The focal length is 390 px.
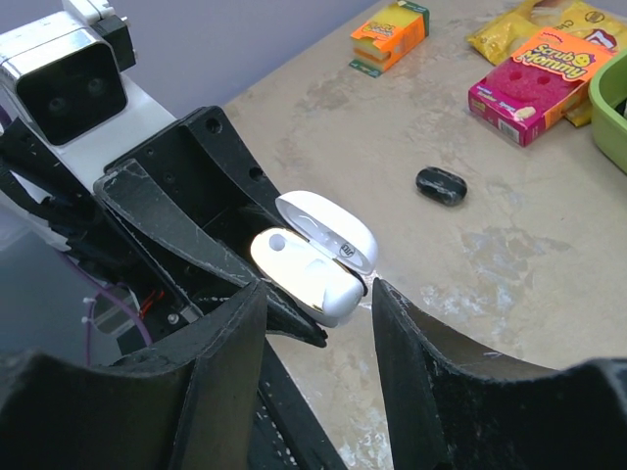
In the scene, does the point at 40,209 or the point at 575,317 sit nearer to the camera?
the point at 40,209

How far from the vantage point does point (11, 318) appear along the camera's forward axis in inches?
22.58

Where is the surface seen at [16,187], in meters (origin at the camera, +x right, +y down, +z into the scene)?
(-0.214, -0.037, 0.267)

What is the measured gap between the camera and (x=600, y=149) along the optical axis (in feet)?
1.556

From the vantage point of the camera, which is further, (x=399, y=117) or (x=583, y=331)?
(x=399, y=117)

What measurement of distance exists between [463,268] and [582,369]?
0.436m

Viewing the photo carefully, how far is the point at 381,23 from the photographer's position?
637 millimetres

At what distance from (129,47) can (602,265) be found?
0.469 metres

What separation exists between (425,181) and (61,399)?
489mm

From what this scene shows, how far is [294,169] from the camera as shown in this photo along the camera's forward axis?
590mm

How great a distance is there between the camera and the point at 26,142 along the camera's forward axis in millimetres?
216

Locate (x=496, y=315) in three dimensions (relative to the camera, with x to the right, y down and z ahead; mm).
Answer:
(188, 80, 411)

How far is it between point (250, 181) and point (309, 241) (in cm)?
4.8

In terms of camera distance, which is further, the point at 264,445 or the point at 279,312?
the point at 264,445

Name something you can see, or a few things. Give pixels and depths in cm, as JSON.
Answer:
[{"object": "case", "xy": [313, 269], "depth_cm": 16.2}]

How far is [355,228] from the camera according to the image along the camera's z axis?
0.505 ft

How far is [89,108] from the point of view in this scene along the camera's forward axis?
173 millimetres

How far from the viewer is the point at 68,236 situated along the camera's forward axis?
0.305 m
